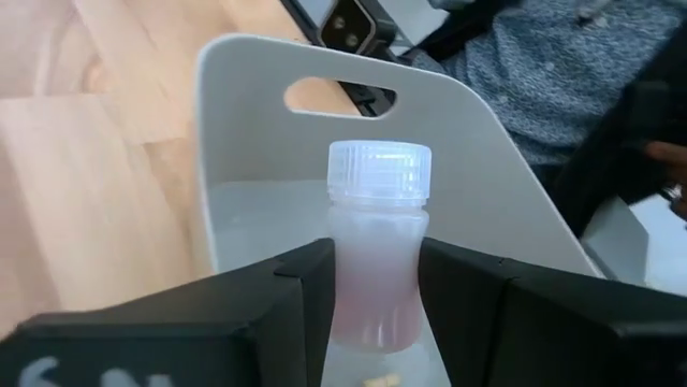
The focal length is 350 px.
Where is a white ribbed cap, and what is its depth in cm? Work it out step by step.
Pixel: (378, 171)
Opposite edges: (327, 169), (429, 175)
Apparent size = sqrt((429 - 327)^2 + (175 - 169)^2) = 102 px
Physical size: about 2.9 cm
Distance from the camera = focal length * physical size / apparent size = 350 * 2.9 / 102 = 10.0 cm
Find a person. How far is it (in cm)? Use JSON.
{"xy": [581, 74], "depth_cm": 50.7}
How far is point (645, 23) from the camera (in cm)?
45.7
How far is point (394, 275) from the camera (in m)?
0.094
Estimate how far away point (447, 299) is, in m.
0.081
